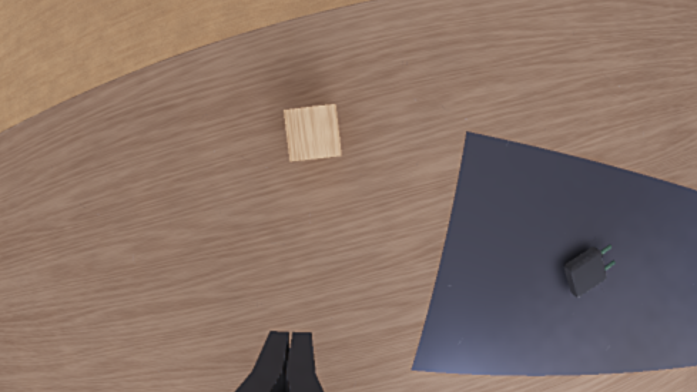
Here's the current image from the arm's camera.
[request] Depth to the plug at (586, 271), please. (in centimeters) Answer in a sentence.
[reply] Relative to the camera, the plug at (586, 271) sits at a depth of 34.0 cm.
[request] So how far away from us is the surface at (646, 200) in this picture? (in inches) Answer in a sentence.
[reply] The range from the camera to the surface at (646, 200) is 13.7 in.
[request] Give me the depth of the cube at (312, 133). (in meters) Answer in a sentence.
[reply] Relative to the camera, the cube at (312, 133) sits at a depth of 0.291 m.
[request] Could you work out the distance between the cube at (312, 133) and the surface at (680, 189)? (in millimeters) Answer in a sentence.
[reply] The direct distance between the cube at (312, 133) and the surface at (680, 189) works out to 404 mm.
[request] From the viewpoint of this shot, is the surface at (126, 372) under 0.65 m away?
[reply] Yep.
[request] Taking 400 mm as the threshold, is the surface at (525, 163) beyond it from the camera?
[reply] Nope.
